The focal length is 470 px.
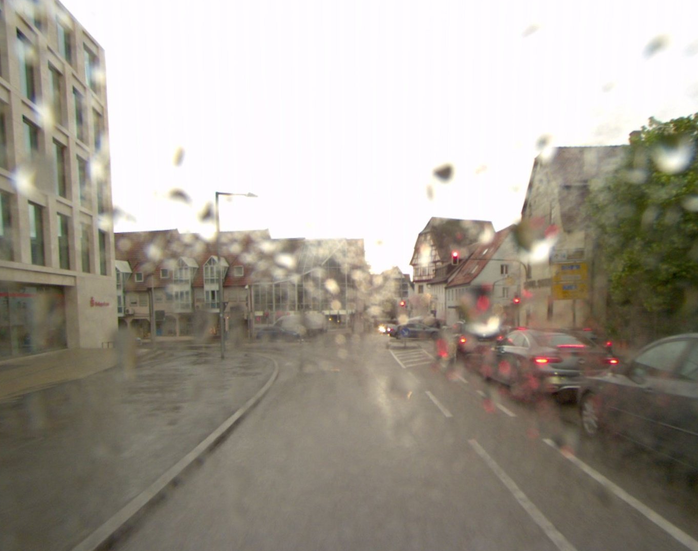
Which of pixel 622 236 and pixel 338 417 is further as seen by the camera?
pixel 622 236

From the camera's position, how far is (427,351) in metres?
24.2

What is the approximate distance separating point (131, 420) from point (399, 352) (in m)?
17.1

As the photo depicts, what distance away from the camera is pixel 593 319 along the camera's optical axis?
2234 centimetres

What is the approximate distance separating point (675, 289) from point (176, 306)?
172 ft

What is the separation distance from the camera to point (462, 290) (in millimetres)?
56979

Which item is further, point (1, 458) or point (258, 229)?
point (258, 229)

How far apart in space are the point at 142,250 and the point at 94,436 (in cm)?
6063

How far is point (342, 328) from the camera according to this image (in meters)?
56.0

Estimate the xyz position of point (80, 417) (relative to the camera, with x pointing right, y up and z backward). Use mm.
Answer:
(-4919, -2631, -8423)

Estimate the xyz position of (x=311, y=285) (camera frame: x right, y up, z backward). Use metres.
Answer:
(-4.30, -1.39, -54.73)

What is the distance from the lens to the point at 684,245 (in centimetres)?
1587

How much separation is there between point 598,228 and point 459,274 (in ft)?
144

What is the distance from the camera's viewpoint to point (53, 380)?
1565 centimetres

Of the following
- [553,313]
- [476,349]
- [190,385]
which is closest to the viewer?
[190,385]

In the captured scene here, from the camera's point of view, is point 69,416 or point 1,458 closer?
point 1,458

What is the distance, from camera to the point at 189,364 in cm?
1943

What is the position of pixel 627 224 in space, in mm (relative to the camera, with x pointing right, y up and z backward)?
(11127, 1955, -18680)

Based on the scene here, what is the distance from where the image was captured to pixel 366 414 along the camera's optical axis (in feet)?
27.3

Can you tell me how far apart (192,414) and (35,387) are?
30.0 ft

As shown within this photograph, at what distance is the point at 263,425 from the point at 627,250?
17.3 m

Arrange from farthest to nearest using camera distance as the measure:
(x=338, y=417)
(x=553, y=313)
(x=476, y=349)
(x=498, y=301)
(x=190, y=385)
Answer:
(x=498, y=301) > (x=553, y=313) > (x=476, y=349) > (x=190, y=385) > (x=338, y=417)

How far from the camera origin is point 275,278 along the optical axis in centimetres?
5489
